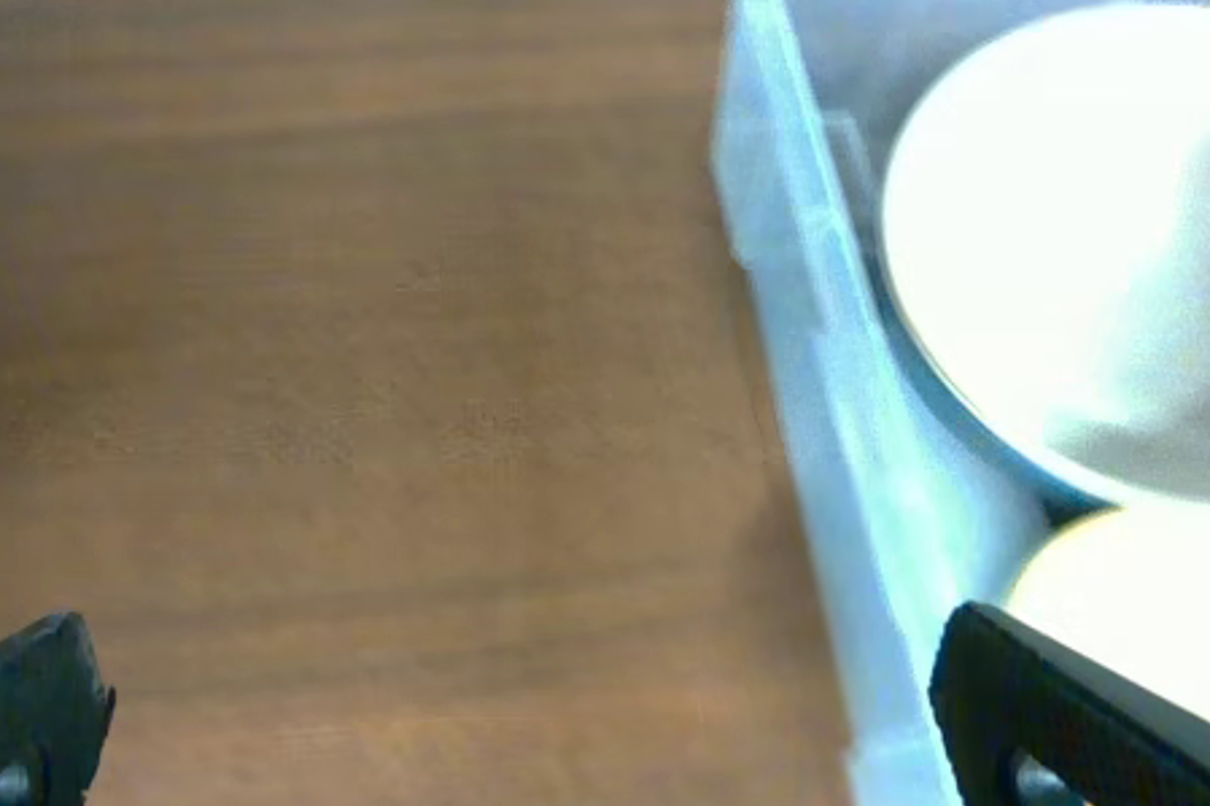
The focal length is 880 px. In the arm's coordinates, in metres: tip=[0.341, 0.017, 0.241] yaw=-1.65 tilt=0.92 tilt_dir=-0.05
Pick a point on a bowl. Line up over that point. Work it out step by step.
Bowl: pixel (1133, 214)
Going straight down, the gripper lands at: (547, 746)
Error right in the picture ≈ 0.254 m
Error up in the picture ≈ 0.209 m
Picture right, in the arm's axes = (cos(yaw), sin(yaw)) = (cos(-1.65), sin(-1.65)) = (-0.079, -0.997)
Picture up, in the arm's axes = (-sin(yaw), cos(yaw)) = (0.997, -0.079)
Move = error right × picture right + error up × picture up = 0.254 × (-0.079, -0.997) + 0.209 × (0.997, -0.079) = (0.188, -0.270) m
New position = tip + move = (0.341, 0.017) + (0.188, -0.270) = (0.529, -0.253) m
Distance to move = √(0.188² + (-0.270)²) = 0.329 m
Lined up already (within 0.02 m)? 0.329 ≥ 0.02, so no
